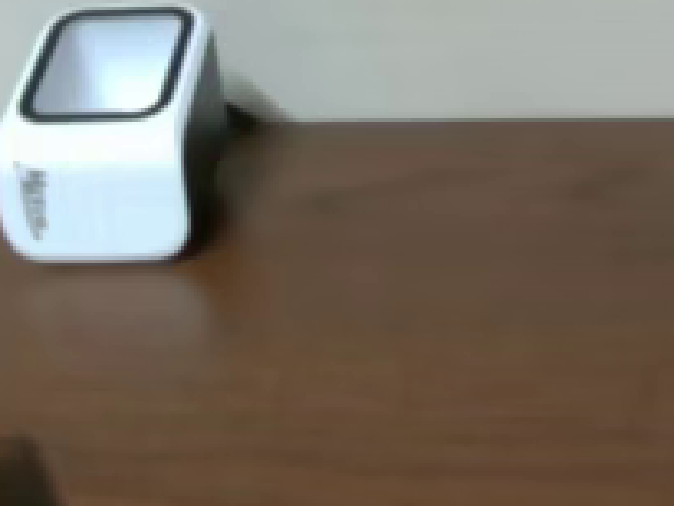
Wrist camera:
Does pixel x=182, y=50 lie beyond 80 cm of the camera? Yes or no? -> no
What's the straight distance from pixel x=126, y=280 over to pixel x=143, y=284 (cm)? -> 0.9
Relative to the camera, is pixel x=452, y=441 nearer than pixel x=110, y=228? Yes or no? -> yes
Let me know the depth of pixel x=143, y=284. Report lengths in cm. -> 49.2
Is pixel x=54, y=356 in excess of 110 cm from the lens? Yes or no? -> no
Guess how far pixel x=44, y=474 is from the lens. Report lengths in cm. -> 38.4
Work out how far pixel x=126, y=280 is from the camera's viewpoint. Report lengths in cm. -> 49.6
